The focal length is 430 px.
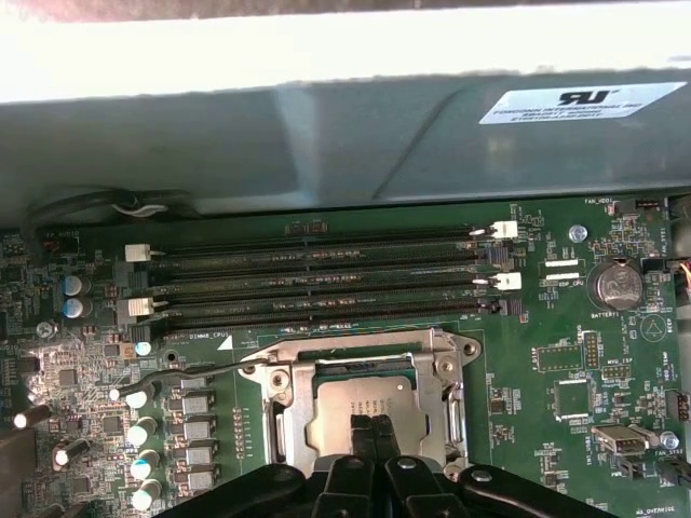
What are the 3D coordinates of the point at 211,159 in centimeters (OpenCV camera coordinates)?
(-3.4, -2.7, 10.8)

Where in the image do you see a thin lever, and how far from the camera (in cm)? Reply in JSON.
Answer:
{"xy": [194, 372], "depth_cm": 17.1}

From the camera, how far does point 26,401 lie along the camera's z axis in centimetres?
17.4

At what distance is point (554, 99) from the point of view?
74 mm

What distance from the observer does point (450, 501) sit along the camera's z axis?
0.093 meters

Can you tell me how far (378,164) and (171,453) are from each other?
0.483 ft

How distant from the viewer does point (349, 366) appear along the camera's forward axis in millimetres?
177

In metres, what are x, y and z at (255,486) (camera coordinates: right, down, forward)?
(-0.021, 0.052, 0.100)

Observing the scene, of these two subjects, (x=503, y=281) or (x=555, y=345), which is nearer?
(x=503, y=281)

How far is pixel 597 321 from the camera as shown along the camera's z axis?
7.37 inches

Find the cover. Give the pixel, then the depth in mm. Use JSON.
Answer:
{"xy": [437, 383], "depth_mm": 175}

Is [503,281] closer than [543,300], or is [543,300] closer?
[503,281]

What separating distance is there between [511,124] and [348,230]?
0.329 feet

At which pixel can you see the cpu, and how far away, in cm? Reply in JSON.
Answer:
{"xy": [329, 416], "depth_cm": 17.2}

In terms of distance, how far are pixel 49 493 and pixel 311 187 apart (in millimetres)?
167

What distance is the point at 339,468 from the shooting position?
0.108 metres

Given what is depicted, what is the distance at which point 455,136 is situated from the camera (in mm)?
94

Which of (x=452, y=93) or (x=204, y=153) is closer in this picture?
(x=452, y=93)

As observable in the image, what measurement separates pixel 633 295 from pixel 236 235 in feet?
0.561

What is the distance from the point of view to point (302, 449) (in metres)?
0.172
